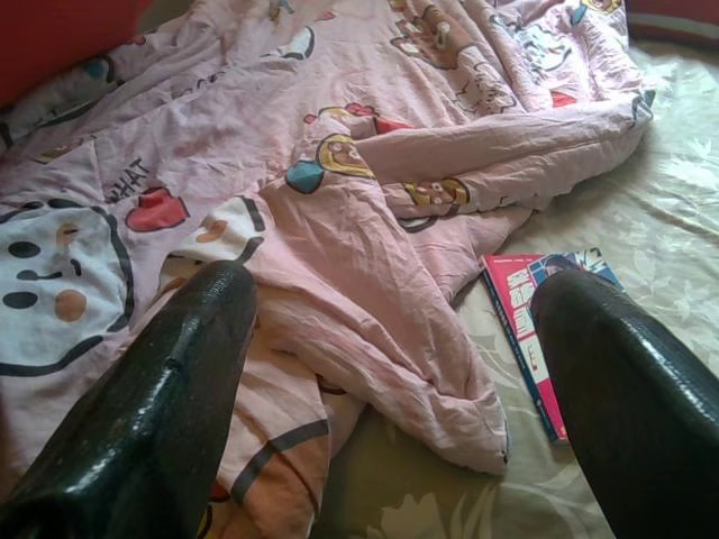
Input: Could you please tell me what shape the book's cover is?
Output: Rectangular
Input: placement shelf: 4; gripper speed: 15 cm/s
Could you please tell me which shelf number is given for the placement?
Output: 4
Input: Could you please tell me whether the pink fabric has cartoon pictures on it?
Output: Yes, it does.
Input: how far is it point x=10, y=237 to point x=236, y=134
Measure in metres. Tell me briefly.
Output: The 3D distance between point x=10, y=237 and point x=236, y=134 comes to 0.287 m.
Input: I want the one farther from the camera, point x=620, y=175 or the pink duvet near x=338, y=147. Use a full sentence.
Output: Of point x=620, y=175 and the pink duvet near x=338, y=147, the one farther from the camera is point x=620, y=175.
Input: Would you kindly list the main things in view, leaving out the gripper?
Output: A pink cartoon-print duvet, a book, a pale floral sheet and red items at the top corners
